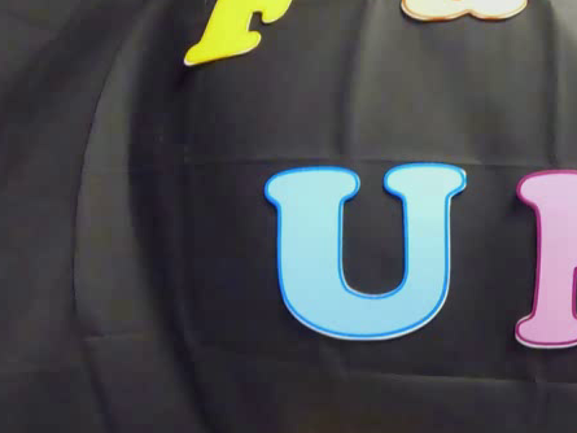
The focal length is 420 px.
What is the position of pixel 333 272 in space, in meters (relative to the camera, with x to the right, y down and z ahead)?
(0.072, 0.101, 0.654)

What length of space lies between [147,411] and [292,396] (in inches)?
12.53

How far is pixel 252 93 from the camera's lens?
76.0 centimetres

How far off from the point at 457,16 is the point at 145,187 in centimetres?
68.8

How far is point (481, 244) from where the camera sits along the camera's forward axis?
591 millimetres

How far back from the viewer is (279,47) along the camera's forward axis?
2.510 feet

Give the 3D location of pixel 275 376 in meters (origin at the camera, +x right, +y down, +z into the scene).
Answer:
(-0.039, 0.305, 0.677)

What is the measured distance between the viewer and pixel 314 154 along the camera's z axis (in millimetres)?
702

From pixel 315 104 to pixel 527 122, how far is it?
0.364 m

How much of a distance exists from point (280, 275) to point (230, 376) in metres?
0.236

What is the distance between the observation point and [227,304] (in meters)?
0.718

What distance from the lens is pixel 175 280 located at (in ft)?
2.519

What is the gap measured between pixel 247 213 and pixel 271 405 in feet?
1.245

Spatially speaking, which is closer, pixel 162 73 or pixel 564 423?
pixel 564 423

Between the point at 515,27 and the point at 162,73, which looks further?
the point at 162,73

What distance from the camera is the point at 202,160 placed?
768mm

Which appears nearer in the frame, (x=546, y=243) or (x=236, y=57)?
(x=546, y=243)

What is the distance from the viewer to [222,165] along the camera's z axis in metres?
0.753

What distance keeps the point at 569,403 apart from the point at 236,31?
40.36 inches

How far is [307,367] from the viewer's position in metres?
0.654

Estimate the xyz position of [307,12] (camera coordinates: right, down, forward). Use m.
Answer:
(-0.007, -0.470, 0.766)
